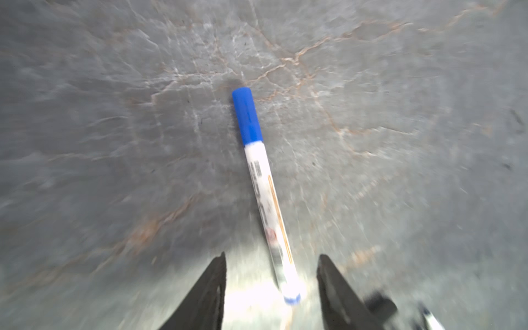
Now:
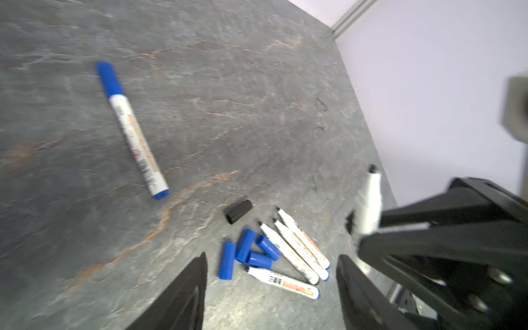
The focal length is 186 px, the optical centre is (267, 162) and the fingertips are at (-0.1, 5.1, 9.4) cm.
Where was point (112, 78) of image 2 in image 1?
[250, 114]
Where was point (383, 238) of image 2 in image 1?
out of view
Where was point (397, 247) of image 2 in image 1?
out of view
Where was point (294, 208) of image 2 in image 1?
[444, 305]
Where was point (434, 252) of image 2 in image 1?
out of view
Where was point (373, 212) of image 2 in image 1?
out of view
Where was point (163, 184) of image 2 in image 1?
[297, 281]
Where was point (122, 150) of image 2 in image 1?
[248, 221]
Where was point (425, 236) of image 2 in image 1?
out of view
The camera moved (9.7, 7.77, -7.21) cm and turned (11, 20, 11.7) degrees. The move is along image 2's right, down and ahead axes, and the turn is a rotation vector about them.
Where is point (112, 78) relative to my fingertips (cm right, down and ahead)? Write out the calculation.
Same point in image 1: (250, 114)
Lens distortion: small
Without the rotation = (250, 114) rotated by (-11, -20, -11.7) degrees = (174, 160)
Disparity in y = 160 − 78 = 82 px
Pixels from centre = 160 − 162 = -2 px
Depth = (focal length × move down − pixels from centre × move ahead) ÷ disparity = (186 × 7.77 − (-2) × (-7.21)) ÷ 82 = (1445.22 − 14.42) ÷ 82 = 1430.8 ÷ 82 = 17.4 cm
Right of the camera ≈ -14.5 cm
Down from the camera ≈ -7.3 cm
Offset = (right, down, depth) − fingertips = (-14.5, -7.3, 17.4) − (-0.1, 5.1, 9.4) = (-14.4, -12.4, 8.0) cm
Between the fingers? no
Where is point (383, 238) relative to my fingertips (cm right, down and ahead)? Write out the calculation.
Same point in image 1: out of view, so can't triangulate
Estimated depth ≈ 11.1 cm
Right of the camera ≈ 6.9 cm
Down from the camera ≈ 4.3 cm
Offset = (right, down, depth) − fingertips = (6.9, 4.3, 11.1) − (-0.1, 5.1, 9.4) = (7.0, -0.8, 1.7) cm
Between the fingers? no
